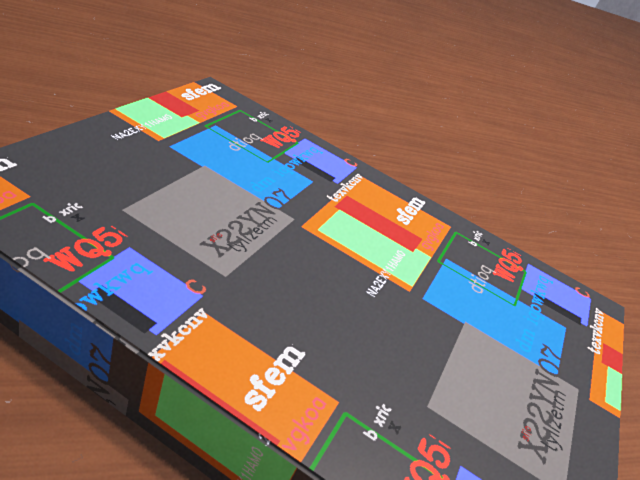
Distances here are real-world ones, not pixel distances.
the spot at (475,219) / the spot at (410,47) distance = 9.9 in
d(the spot at (136,198), the spot at (34,144)) = 1.5 in
3D distance between the spot at (589,44) and the spot at (579,238) = 22.5 in
sensor-to-spot at (579,238) distance = 12.0 in
